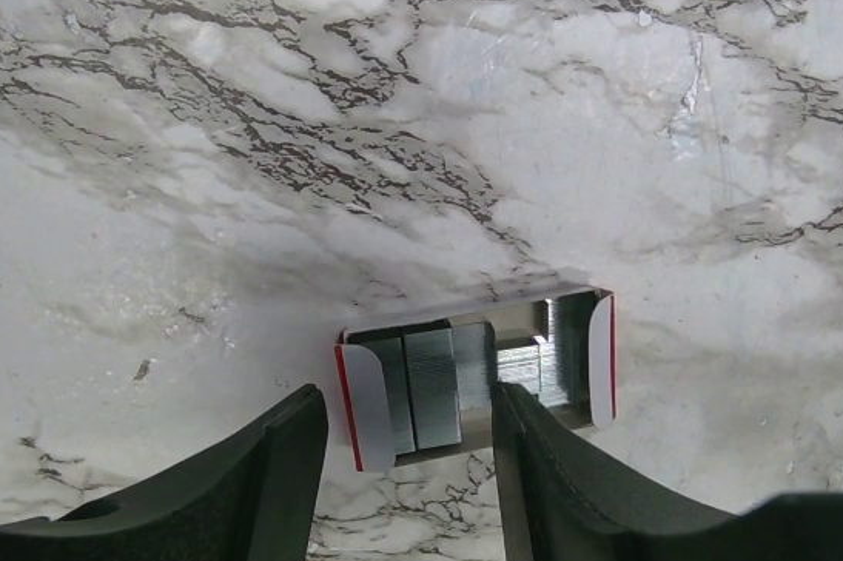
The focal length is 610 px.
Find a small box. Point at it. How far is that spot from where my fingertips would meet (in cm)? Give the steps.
Where the fingertips would meet: at (407, 396), depth ≈ 14.9 cm
Small box: at (419, 373), depth ≈ 15.8 cm
Ahead = object depth − fingertip depth = 15.8 − 14.9 = 0.9 cm
Right of the fingertips ≈ 0.3 cm
Down from the fingertips ≈ -0.5 cm
Total distance = √(ahead² + right² + down²) = √(0.9² + 0.3² + (-0.5)²) = 1.1 cm
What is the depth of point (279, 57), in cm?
13.3
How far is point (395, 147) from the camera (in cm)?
14.4
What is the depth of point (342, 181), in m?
0.145
